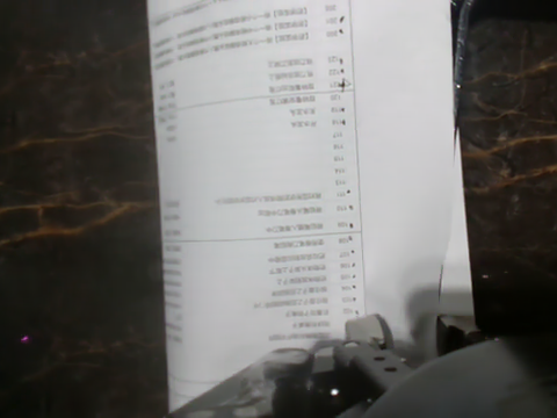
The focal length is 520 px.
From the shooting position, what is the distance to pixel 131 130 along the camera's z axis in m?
0.27

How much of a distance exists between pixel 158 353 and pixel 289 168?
0.370 feet

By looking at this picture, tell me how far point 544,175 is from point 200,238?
164mm

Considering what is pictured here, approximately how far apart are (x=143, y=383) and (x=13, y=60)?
7.02 inches

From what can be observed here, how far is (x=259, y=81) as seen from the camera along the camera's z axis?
25.2 centimetres

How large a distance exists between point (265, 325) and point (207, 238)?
0.05m

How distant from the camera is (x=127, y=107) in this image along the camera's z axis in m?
0.27

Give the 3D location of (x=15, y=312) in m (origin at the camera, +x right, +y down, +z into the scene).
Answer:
(-0.135, 0.054, 0.282)

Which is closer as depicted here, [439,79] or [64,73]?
[439,79]

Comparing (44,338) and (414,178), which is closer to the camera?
(414,178)

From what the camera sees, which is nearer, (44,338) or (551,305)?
(551,305)

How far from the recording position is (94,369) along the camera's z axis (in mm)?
273

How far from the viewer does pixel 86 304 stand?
27.4cm

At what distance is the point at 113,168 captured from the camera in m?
0.27

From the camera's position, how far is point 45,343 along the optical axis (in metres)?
0.28

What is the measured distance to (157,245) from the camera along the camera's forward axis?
0.876 ft

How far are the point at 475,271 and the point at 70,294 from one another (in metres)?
0.20

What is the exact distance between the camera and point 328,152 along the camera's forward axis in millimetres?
244

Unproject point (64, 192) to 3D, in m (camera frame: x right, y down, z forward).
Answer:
(-0.109, -0.009, 0.277)

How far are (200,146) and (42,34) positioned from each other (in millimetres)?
104

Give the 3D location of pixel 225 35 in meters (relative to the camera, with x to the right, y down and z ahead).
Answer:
(-0.025, -0.084, 0.258)
